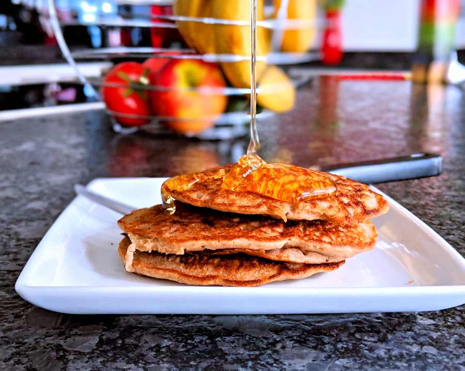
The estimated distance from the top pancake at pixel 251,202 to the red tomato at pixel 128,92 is 362 mm.
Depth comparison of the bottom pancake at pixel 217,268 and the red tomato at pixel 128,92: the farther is the red tomato.
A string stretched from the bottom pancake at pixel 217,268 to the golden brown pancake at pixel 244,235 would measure 19 mm.
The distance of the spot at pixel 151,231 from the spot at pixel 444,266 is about 139 mm.
